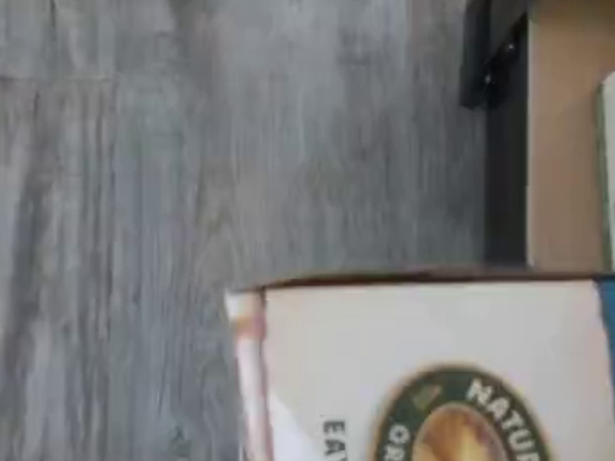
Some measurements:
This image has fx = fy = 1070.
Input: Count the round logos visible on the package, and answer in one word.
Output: One
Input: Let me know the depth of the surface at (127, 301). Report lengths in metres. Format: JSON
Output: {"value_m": 0.461}
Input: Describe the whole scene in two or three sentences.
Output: A mostly white box with a round green logo and printed letters is in the foreground, partly cut off at the bottom of the photo. Behind it is a grey wood-look floor. At the right is a tan surface with a black edge, and the picture is somewhat blurry.
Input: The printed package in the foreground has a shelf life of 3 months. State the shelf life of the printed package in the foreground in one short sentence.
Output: Its shelf life is 3 months.
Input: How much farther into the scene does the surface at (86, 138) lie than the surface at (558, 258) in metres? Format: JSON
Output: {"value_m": 0.078}
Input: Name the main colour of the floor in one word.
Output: Grey
